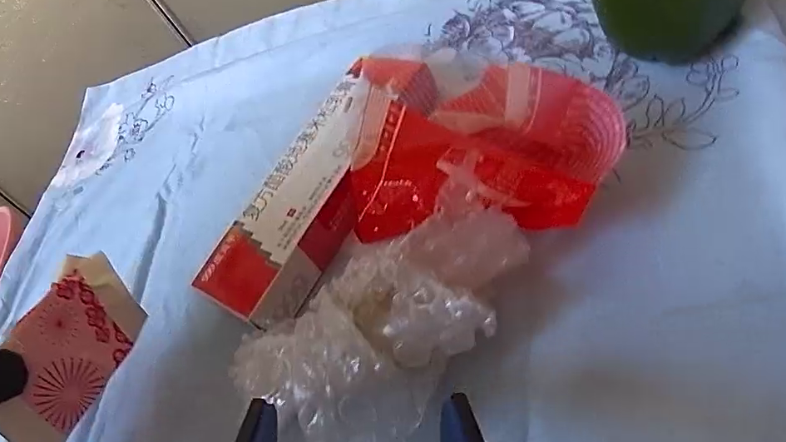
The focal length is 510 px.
Q: Suppose a camera move to centre the red plastic wrapper at (532, 141) is too small. Which side of centre will the red plastic wrapper at (532, 141) still be on, left or right?
A: right
Q: If you counted objects on each side of the photo's vertical midline, which side's count, right or left, would include the box at (274, 253)?
A: left
